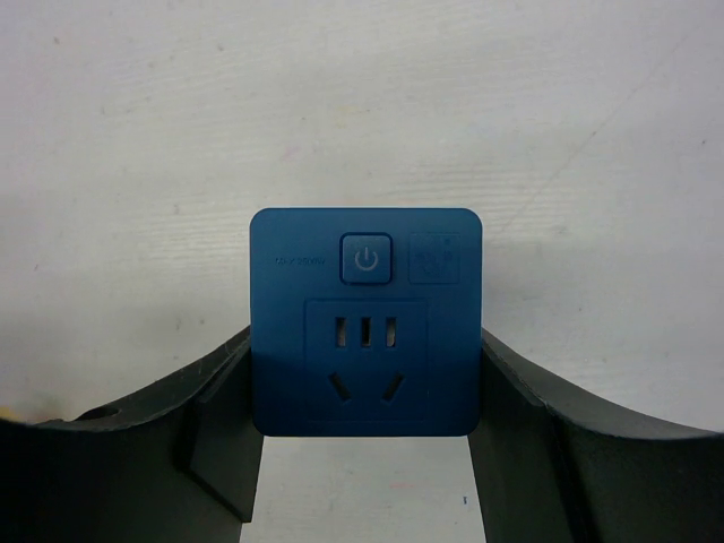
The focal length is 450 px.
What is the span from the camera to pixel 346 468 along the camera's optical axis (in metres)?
0.240

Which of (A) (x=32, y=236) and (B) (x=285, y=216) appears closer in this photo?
(B) (x=285, y=216)

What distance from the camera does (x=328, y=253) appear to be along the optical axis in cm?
10.9

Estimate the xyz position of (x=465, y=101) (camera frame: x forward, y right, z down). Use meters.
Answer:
(0.224, 0.048, -0.090)

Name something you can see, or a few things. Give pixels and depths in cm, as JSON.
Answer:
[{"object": "dark blue socket", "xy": [364, 328], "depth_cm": 11.1}]

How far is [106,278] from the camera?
26.1 centimetres

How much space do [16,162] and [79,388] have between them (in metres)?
0.144

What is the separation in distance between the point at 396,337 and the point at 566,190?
0.152m

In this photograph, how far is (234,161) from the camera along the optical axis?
0.806 ft

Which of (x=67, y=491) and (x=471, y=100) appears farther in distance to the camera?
(x=471, y=100)

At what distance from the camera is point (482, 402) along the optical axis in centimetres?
11.4

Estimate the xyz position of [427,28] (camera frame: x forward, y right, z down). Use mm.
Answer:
(226, 29, -128)

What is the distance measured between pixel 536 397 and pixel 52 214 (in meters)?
0.296

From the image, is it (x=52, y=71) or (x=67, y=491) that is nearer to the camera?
(x=67, y=491)

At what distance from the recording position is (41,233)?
26.8cm

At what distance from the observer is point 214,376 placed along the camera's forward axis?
0.316ft

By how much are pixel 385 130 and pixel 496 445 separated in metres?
0.174

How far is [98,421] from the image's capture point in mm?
67
